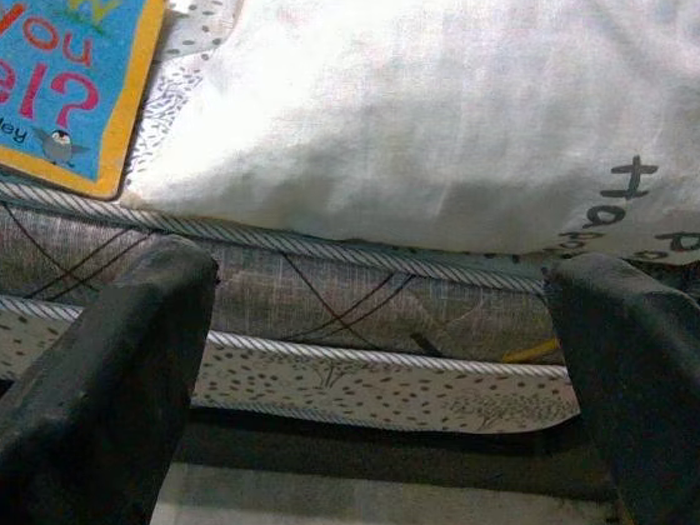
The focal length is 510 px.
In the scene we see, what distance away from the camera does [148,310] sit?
0.067m

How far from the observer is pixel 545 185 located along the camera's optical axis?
22.1 centimetres

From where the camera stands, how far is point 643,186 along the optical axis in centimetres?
21.8

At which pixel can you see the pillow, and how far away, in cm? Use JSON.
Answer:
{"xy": [468, 98], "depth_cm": 20.9}

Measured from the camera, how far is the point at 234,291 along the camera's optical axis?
278 mm

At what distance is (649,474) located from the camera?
0.237 feet

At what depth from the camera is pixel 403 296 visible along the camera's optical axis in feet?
0.942

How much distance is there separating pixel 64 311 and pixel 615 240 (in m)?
0.297

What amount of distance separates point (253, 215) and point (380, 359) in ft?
0.398

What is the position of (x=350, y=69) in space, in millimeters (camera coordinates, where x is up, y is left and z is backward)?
(83, 0, -215)

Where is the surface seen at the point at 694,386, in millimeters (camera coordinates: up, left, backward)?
(-15, -42, -62)

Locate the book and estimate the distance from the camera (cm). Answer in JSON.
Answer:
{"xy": [30, 49], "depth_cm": 27.5}

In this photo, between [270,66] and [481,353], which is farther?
[481,353]

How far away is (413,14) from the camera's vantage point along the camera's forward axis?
0.697 ft

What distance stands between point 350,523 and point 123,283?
23.86 inches

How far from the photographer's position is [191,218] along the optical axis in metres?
0.255

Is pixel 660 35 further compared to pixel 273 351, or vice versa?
pixel 273 351

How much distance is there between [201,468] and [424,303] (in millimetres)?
421

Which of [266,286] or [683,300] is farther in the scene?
[266,286]
